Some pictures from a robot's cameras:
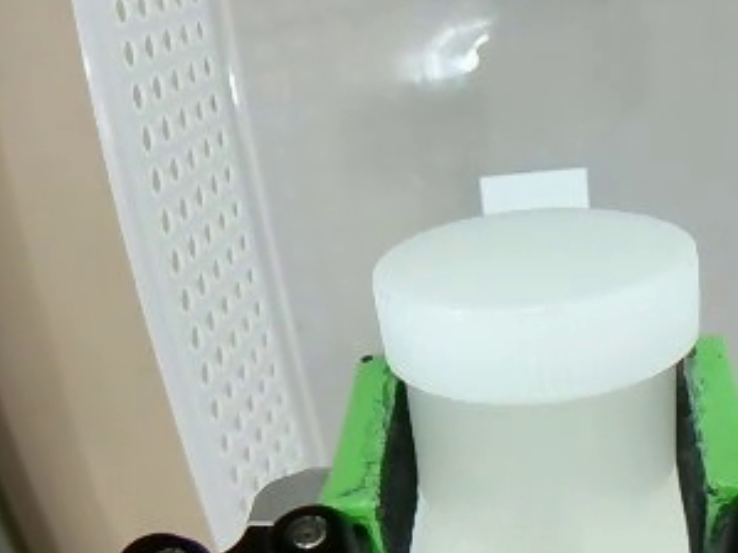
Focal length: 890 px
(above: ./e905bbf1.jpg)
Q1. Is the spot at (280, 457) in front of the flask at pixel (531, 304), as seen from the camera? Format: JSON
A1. {"estimate": false}

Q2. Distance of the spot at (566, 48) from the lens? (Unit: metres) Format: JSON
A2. {"estimate_m": 0.271}

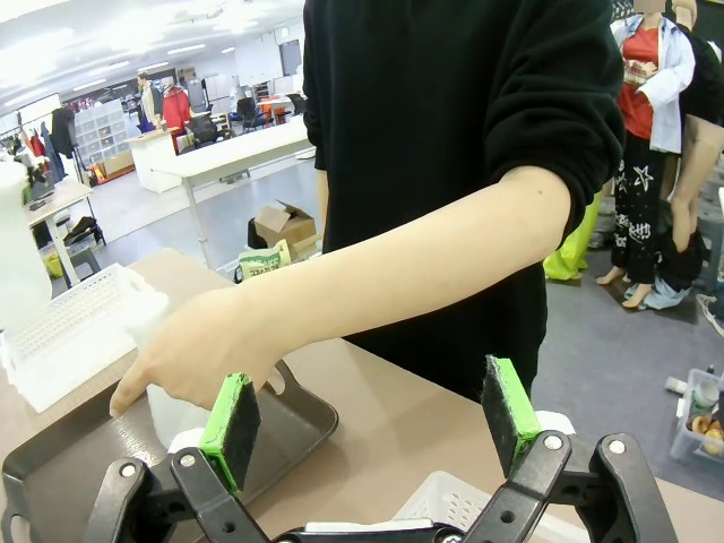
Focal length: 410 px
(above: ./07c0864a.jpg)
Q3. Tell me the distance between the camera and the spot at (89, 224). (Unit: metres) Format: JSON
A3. {"estimate_m": 3.253}

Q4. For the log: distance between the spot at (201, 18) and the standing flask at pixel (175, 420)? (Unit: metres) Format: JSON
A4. {"estimate_m": 6.205}

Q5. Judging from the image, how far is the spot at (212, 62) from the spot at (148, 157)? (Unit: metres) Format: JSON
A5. {"estimate_m": 1.997}

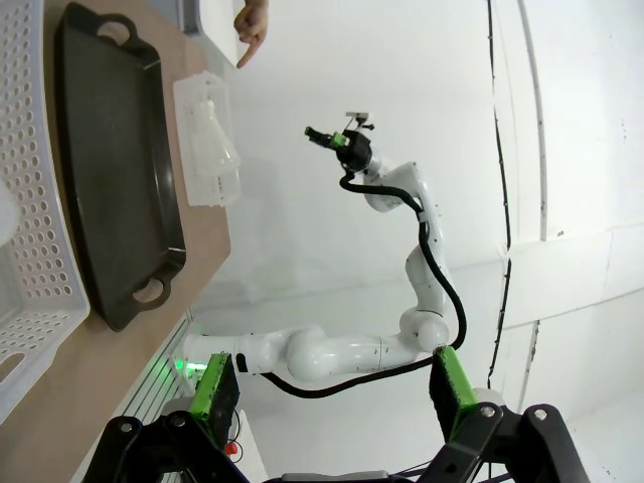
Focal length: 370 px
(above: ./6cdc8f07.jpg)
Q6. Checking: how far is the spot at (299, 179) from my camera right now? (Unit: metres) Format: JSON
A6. {"estimate_m": 1.580}

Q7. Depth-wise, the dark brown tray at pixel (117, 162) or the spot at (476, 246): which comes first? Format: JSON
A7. {"estimate": "dark brown tray at pixel (117, 162)"}

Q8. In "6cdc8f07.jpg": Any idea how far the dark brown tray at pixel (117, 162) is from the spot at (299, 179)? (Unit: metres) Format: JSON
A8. {"estimate_m": 1.167}

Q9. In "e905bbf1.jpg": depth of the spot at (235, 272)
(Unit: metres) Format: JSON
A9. {"estimate_m": 0.294}

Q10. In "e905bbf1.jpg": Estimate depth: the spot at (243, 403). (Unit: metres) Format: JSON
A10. {"estimate_m": 0.292}

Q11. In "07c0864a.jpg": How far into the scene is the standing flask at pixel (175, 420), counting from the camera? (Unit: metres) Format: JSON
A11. {"estimate_m": 0.364}

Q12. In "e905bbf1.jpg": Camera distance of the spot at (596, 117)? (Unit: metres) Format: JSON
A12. {"estimate_m": 0.277}

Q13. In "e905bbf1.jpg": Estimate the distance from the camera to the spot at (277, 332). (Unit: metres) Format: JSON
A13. {"estimate_m": 0.320}

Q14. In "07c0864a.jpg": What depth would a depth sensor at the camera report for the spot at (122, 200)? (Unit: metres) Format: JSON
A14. {"estimate_m": 4.771}

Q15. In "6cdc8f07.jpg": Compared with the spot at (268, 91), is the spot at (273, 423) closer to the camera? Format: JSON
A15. {"estimate": false}

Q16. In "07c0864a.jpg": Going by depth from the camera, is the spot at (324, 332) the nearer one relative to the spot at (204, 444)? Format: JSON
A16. {"estimate": false}

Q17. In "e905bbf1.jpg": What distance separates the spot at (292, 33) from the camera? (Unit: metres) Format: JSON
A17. {"estimate_m": 0.284}

